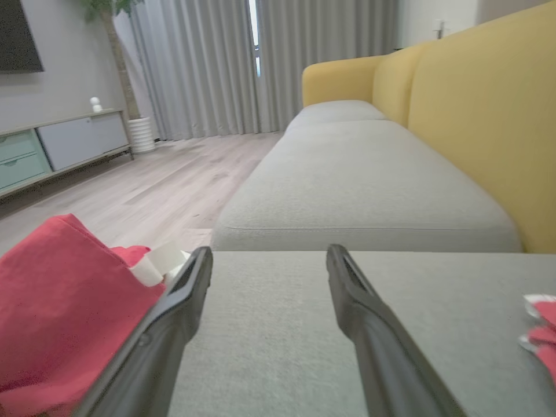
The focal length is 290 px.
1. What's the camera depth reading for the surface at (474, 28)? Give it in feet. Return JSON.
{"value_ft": 2.9}
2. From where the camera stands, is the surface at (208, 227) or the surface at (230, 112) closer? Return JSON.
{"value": "surface at (208, 227)"}
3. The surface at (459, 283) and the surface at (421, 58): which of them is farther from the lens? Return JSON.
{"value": "surface at (421, 58)"}
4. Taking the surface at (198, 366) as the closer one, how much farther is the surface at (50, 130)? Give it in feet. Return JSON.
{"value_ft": 5.7}
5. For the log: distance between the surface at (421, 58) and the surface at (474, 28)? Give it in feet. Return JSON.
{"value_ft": 1.3}
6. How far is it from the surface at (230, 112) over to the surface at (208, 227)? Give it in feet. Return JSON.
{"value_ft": 8.5}
